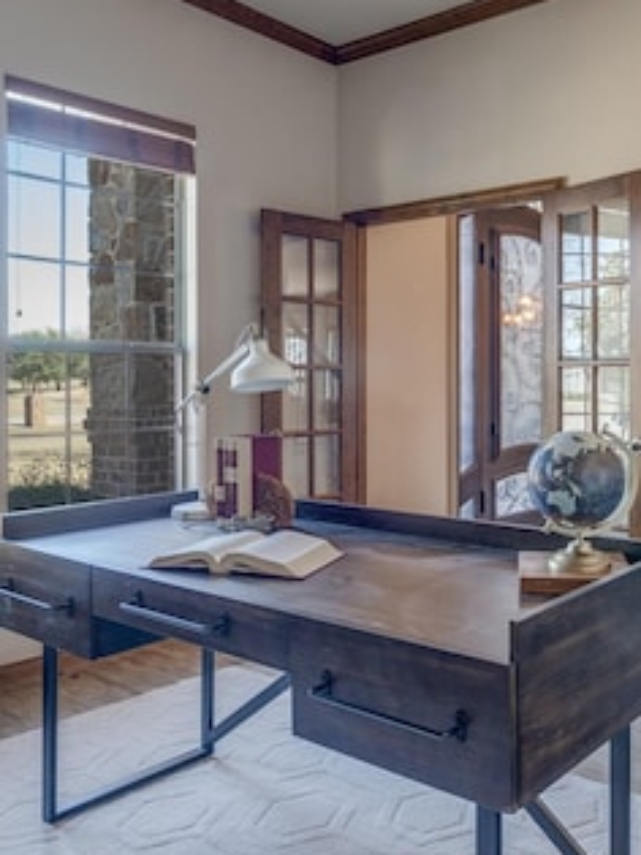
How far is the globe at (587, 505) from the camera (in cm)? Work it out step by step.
Edge pixels: (583, 430), (583, 576)
Physical size ~ 29.0 cm
Apparent size = 576 - 430 = 146 px
Focal length ~ 830 px
Depth = focal length * physical size / apparent size = 830 * 29.0 / 146 = 164.9 cm
